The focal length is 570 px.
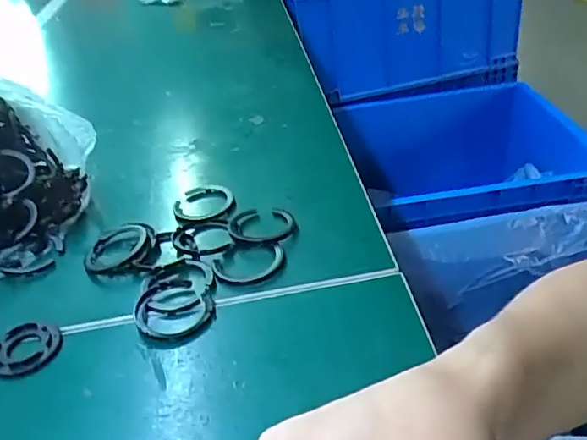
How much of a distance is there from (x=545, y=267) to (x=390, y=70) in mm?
580

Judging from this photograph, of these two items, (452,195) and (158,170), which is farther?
(452,195)

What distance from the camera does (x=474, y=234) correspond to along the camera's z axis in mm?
866

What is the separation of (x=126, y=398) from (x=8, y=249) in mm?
187

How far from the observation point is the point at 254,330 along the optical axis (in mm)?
354

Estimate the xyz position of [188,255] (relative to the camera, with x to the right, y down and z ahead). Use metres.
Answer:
(-0.075, 0.025, 0.407)

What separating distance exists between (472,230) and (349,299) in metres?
0.555

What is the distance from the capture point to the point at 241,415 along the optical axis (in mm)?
304

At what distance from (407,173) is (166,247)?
3.366 ft

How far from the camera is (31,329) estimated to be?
0.370 m

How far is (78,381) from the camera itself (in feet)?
1.103

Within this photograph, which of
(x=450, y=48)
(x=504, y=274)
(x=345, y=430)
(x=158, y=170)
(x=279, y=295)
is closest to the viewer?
(x=345, y=430)

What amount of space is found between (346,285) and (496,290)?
62.6cm

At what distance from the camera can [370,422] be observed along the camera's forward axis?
0.647 feet

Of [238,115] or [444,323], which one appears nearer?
[238,115]

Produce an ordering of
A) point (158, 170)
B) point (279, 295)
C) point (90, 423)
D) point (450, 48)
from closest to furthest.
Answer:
point (90, 423) → point (279, 295) → point (158, 170) → point (450, 48)

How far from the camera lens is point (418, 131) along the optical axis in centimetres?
129.6

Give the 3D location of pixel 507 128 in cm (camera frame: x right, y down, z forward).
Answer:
(50.8, -21.8, 135.6)

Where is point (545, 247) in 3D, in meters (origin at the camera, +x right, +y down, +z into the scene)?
(0.382, 0.042, 0.866)

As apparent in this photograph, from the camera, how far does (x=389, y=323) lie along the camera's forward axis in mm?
348

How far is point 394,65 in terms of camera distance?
124.8 centimetres

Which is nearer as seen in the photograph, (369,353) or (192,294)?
(369,353)

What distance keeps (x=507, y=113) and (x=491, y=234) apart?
0.568 metres
